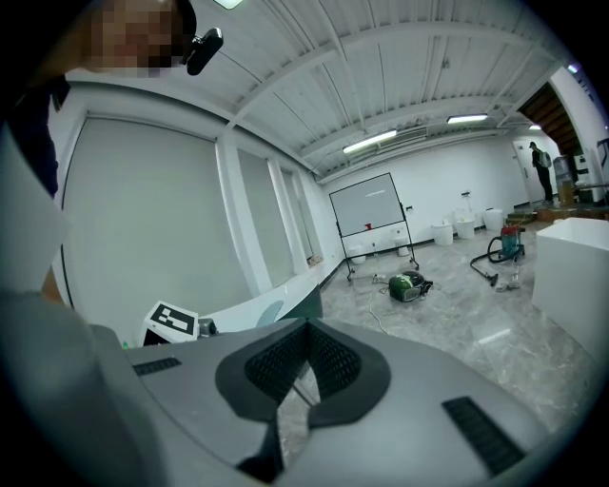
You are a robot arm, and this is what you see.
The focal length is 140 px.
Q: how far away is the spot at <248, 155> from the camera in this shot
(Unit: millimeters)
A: 2047 millimeters
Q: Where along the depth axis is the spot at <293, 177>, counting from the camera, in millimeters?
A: 3175 millimeters
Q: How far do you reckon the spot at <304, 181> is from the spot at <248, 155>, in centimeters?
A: 150.5 centimeters
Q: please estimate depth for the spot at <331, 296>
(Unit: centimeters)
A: 226.6 centimeters
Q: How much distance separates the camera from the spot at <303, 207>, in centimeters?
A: 320.9 centimeters
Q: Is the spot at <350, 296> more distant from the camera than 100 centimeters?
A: yes
